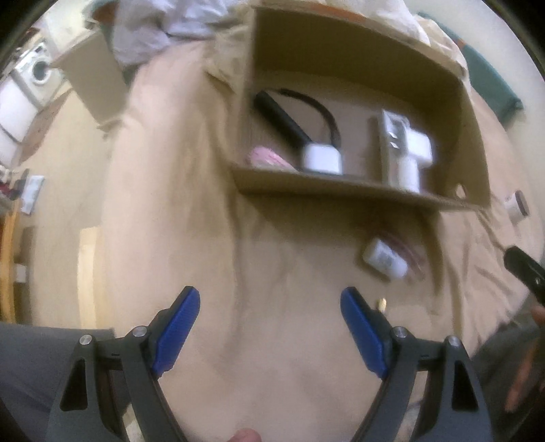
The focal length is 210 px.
Estimate the camera's range to the point at (x=314, y=350).
a. 67 millimeters
b. 169 millimeters
c. 42 millimeters
d. 106 millimeters
b
Please tell me the depth of the point at (x=144, y=151) as seen from the camera.
a. 611 millimeters
b. 215 millimeters
c. 127 millimeters
d. 362 millimeters
b
Let me know the depth of the point at (x=210, y=300).
a. 342 millimeters
b. 175 millimeters
b
Checking: how far is the point at (x=389, y=289) from my camera right now?
a. 124 millimeters
b. 191 millimeters
b
What's the 3D distance the point at (x=210, y=300) to the point at (x=420, y=313)?
a. 124 millimeters
b. 67 millimeters
c. 229 millimeters
c
Order the point at (x=117, y=193) and the point at (x=125, y=110) by distance to the camera: which is closest?
a. the point at (x=125, y=110)
b. the point at (x=117, y=193)
b
please estimate depth for the point at (x=420, y=313)
a. 183 millimeters
b. 43 millimeters
c. 89 millimeters
d. 375 millimeters
a
